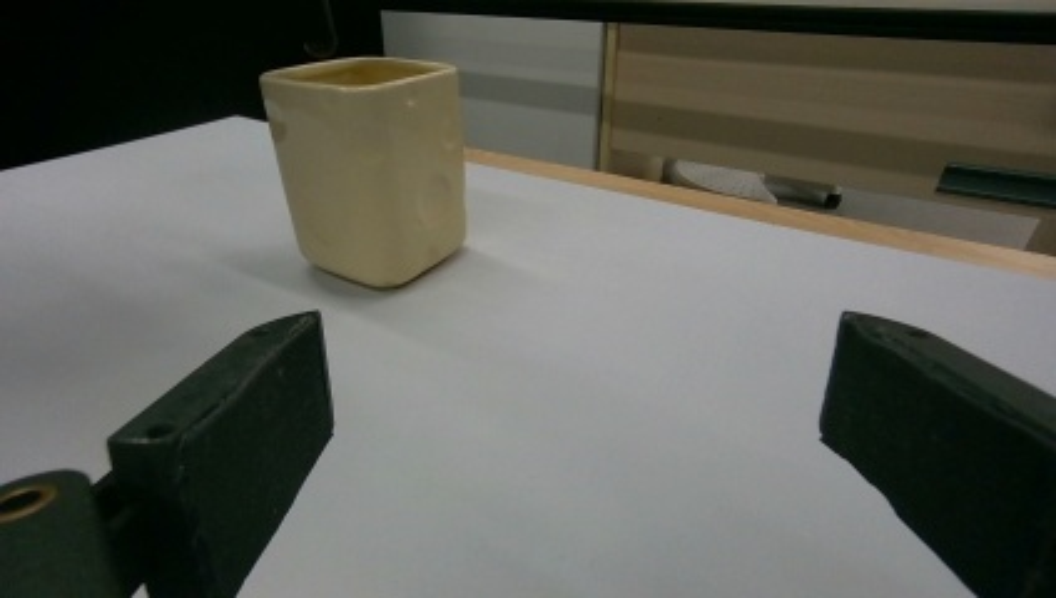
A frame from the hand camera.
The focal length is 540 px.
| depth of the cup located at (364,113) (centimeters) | 24.6 |
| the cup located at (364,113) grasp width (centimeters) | 9.7 |
